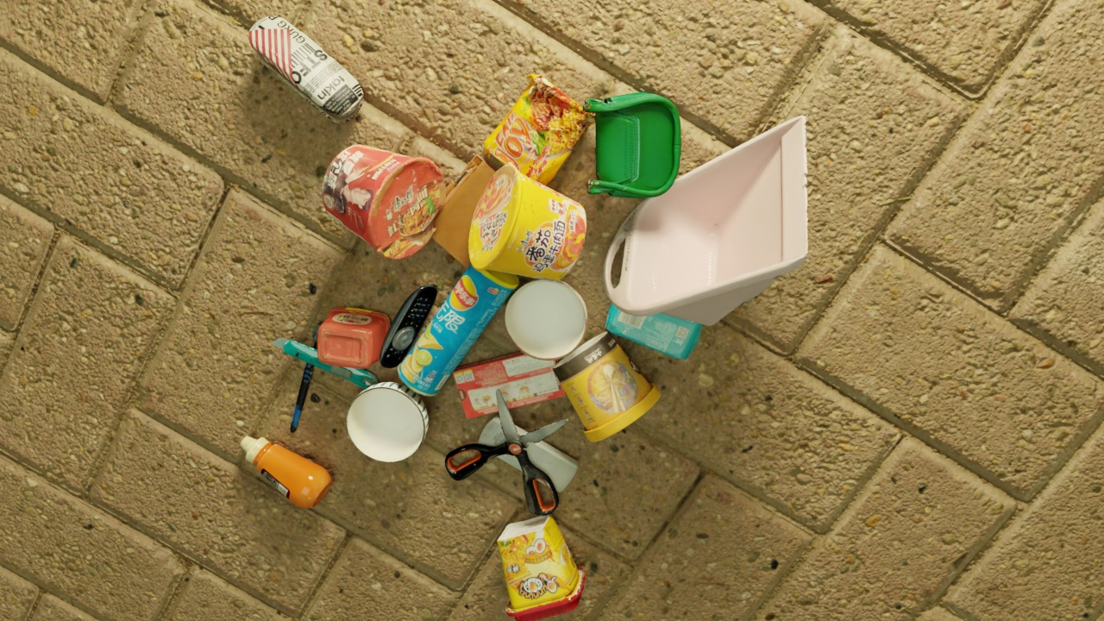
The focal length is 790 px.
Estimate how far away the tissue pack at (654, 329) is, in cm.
108.3
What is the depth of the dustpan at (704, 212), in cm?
95.3
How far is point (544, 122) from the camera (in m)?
1.019
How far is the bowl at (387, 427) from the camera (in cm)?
115.5
